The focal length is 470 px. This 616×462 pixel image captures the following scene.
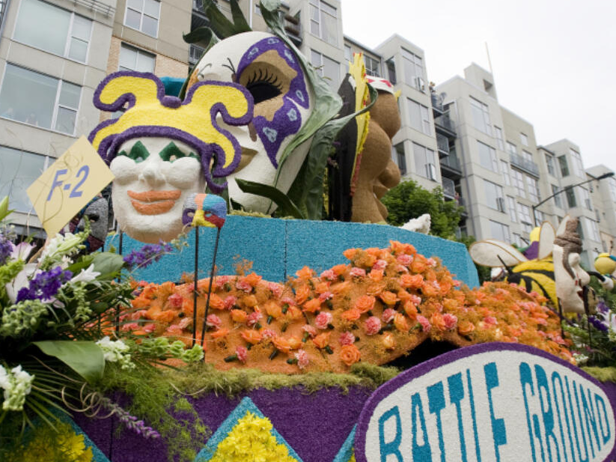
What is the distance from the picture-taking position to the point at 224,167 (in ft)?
11.8

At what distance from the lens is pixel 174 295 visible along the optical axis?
286 centimetres

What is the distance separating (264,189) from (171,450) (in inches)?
107

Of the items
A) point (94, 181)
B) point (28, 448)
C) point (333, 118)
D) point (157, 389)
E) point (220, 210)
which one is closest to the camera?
point (28, 448)

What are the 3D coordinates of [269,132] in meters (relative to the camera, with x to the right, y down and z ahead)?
(-0.40, -0.99, 4.69)

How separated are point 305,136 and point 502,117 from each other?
32830 mm

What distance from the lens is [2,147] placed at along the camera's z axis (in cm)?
1099

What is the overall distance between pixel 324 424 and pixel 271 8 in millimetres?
4896

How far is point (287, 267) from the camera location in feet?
12.0

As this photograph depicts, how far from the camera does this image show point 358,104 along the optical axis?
552cm

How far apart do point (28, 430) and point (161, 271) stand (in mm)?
2270

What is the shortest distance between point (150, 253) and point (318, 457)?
1.20m

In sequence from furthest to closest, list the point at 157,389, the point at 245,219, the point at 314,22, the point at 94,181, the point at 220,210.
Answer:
1. the point at 314,22
2. the point at 245,219
3. the point at 220,210
4. the point at 94,181
5. the point at 157,389

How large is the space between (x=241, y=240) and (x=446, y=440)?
1961 millimetres

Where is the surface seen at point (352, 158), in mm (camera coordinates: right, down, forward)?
(510, -857, 5667)

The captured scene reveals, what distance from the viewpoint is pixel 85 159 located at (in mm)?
2188

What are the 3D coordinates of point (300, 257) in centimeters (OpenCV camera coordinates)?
(-7, 21, 371)

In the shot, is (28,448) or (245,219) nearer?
(28,448)

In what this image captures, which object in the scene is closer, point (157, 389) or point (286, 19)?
point (157, 389)

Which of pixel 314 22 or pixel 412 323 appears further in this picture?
pixel 314 22

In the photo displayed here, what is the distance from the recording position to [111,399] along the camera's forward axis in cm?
168

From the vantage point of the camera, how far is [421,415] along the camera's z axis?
7.84 feet

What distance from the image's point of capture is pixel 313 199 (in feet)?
16.9
